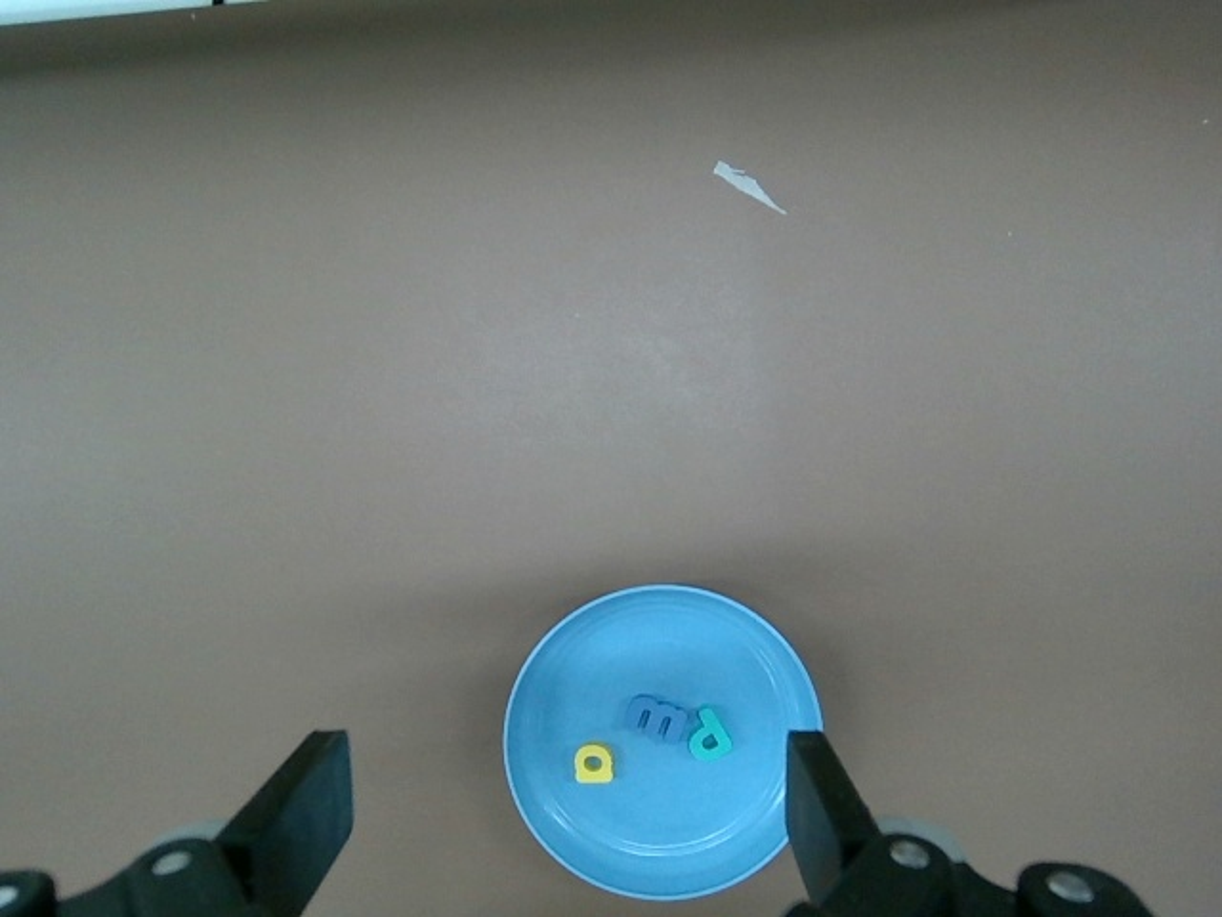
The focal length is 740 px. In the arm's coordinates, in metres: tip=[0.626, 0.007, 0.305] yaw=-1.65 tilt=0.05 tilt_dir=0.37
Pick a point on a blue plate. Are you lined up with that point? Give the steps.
Blue plate: at (684, 820)
Where the gripper would land: (612, 540)
Error right in the picture ≈ 0.042 m
Error up in the picture ≈ -0.180 m
Picture right, in the arm's axes = (cos(yaw), sin(yaw)) = (cos(-1.65), sin(-1.65)) = (-0.079, -0.997)
Picture up, in the arm's axes = (-sin(yaw), cos(yaw)) = (0.997, -0.079)
Move = error right × picture right + error up × picture up = 0.042 × (-0.079, -0.997) + (-0.180) × (0.997, -0.079) = (-0.183, -0.028) m
New position = tip + move = (0.626, 0.007) + (-0.183, -0.028) = (0.443, -0.021) m
Distance to move = √((-0.183)² + (-0.028)²) = 0.185 m
Lined up (within 0.02 m)? 0.185 ≥ 0.02, so no
